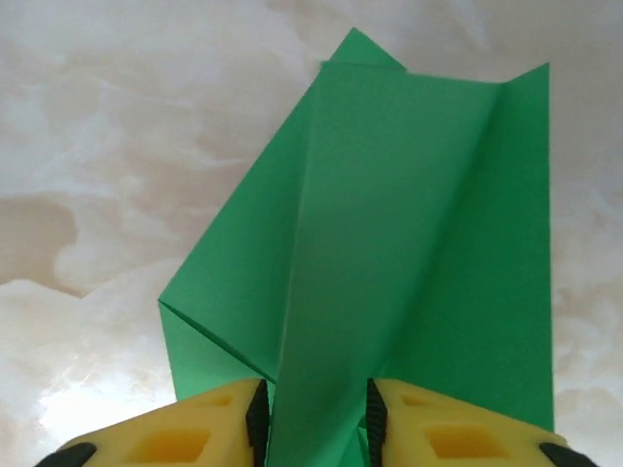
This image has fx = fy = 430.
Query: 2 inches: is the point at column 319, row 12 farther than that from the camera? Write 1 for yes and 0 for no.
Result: 1
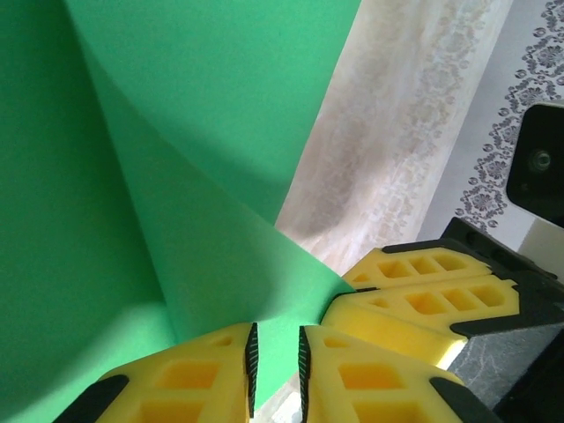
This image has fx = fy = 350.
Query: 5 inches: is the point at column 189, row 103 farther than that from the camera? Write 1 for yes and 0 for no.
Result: 0
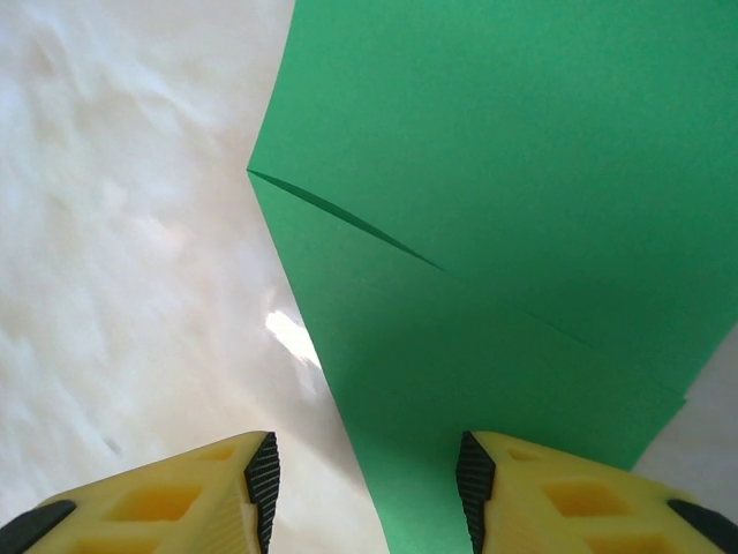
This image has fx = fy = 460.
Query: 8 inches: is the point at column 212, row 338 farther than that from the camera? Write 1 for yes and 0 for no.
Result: 0
